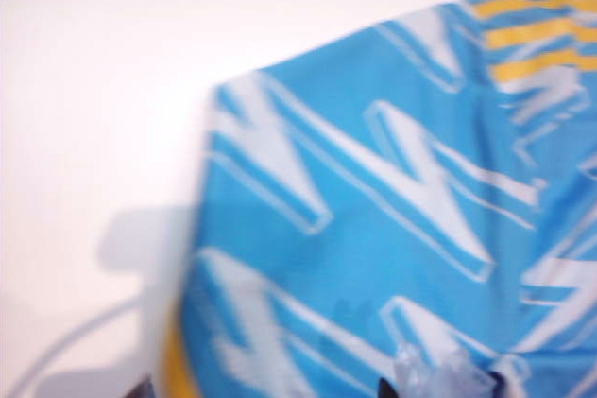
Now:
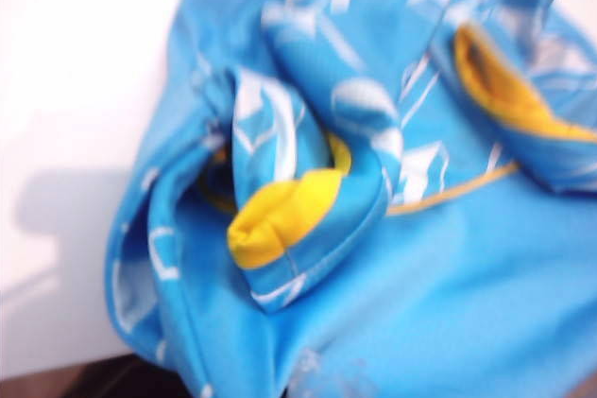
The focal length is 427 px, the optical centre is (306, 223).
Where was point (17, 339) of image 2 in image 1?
out of view
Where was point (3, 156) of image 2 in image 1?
out of view
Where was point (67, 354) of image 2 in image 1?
out of view
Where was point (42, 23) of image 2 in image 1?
out of view
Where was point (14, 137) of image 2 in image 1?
out of view
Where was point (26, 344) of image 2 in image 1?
out of view
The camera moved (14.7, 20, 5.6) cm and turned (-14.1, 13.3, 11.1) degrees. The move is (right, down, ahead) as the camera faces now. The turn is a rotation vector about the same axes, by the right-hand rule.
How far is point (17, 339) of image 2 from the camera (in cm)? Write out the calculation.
Same point in image 1: out of view, so can't triangulate
Estimated depth ≈ 15.8 cm
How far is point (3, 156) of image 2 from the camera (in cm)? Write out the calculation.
Same point in image 1: out of view, so can't triangulate
Estimated depth ≈ 15.9 cm
